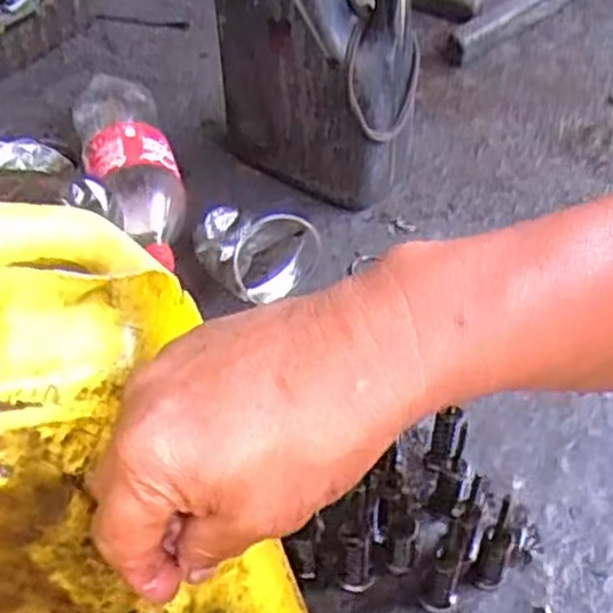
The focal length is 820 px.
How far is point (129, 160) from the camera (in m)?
0.816
